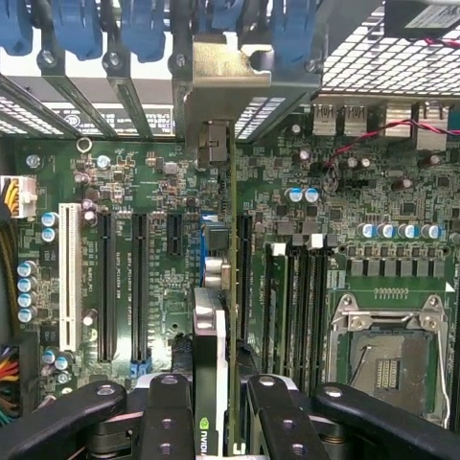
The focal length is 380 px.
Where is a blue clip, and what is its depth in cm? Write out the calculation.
Position in the image: (77, 24)
Edges: (55, 32), (100, 25)
Size in pixels = sqrt((100 - 55)^2 + (32 - 25)^2) = 46 px
Actual size ≈ 1.3 cm
Depth = focal length * actual size / size in pixels = 380 * 1.3 / 46 = 10.7 cm
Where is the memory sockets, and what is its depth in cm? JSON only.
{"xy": [297, 288], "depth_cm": 23.2}
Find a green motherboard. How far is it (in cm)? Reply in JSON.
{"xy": [165, 191], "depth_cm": 22.8}
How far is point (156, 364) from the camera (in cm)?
23.4
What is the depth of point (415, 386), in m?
0.239
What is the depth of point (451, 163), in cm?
23.2
